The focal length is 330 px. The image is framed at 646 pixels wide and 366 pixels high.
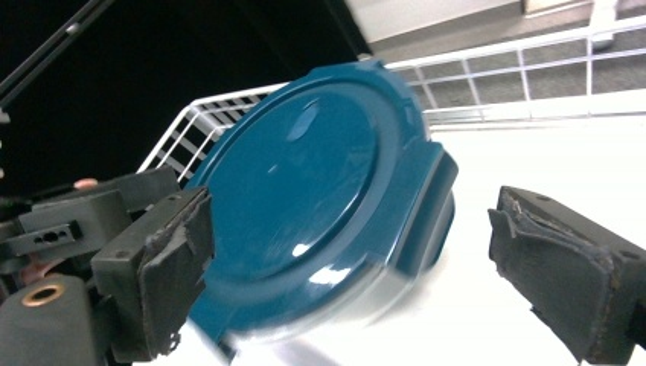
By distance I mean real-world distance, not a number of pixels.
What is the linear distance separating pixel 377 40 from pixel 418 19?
0.825 ft

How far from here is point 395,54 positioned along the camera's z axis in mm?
1755

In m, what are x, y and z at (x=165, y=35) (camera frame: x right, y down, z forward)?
(-0.506, -0.472, 1.059)

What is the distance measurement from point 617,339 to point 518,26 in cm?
164.5

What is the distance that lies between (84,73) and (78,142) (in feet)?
0.64

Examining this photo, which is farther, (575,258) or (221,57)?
(221,57)

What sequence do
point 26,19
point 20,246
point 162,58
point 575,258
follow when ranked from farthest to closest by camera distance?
point 162,58 > point 26,19 > point 20,246 > point 575,258

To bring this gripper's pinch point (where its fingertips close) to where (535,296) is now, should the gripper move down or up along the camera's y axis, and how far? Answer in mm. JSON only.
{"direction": "down", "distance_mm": 21}

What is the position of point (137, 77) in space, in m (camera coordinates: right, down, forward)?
(-0.572, -0.327, 1.021)

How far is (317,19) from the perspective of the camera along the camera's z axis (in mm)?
1279

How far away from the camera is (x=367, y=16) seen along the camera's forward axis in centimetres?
160.8

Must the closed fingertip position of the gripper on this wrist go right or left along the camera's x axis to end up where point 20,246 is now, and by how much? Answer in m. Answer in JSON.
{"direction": "left", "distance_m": 0.161}

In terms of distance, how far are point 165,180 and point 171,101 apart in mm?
1006

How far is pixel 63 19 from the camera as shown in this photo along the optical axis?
2.943ft

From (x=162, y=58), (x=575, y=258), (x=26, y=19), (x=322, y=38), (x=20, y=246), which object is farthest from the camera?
(x=322, y=38)

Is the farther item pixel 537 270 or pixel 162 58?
pixel 162 58

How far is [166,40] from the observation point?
106.4 centimetres

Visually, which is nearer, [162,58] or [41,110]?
[41,110]

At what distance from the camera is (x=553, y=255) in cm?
7.1

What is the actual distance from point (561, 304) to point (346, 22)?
4.774 ft

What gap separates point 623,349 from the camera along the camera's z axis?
2.47 inches

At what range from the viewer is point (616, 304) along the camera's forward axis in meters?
0.06

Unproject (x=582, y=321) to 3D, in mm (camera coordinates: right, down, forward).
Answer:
(52, 28, 65)

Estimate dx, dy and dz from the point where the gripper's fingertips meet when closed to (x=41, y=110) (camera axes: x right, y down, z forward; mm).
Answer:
(-750, -197, 756)

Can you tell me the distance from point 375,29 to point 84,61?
4.193 ft

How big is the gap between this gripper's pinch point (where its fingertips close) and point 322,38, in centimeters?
136.0

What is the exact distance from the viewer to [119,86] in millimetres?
989
